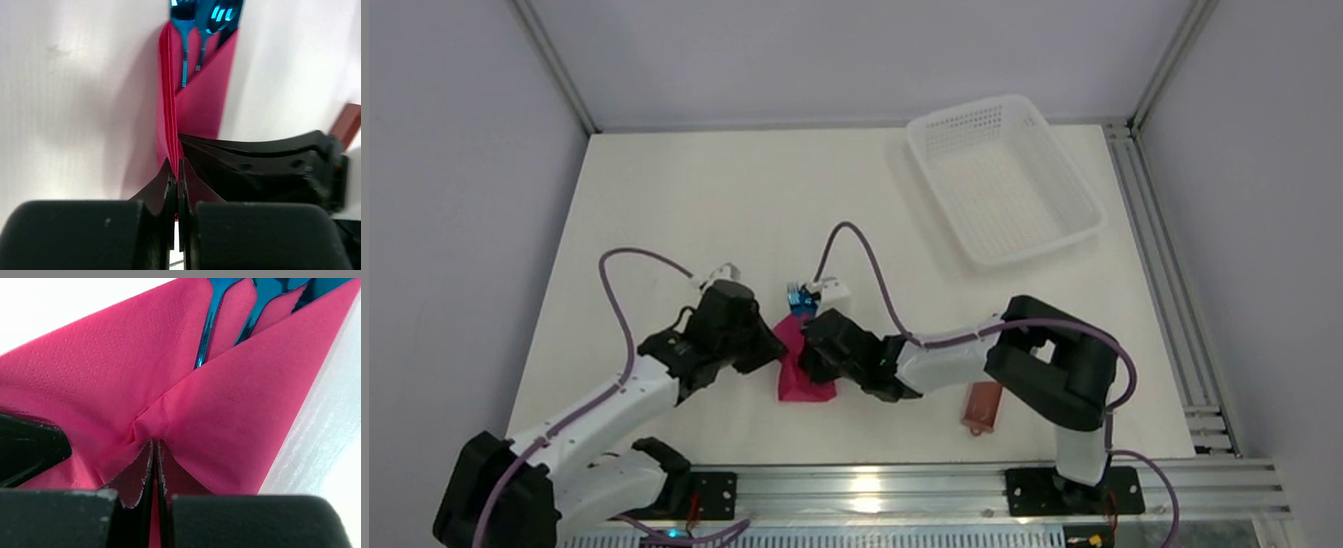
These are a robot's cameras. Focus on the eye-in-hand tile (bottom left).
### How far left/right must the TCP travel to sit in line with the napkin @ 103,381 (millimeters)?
Left by 26 millimeters

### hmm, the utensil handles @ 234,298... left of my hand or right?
Right

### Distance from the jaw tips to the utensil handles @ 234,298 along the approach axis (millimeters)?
41 millimeters

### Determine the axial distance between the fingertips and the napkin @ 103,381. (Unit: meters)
0.019 meters

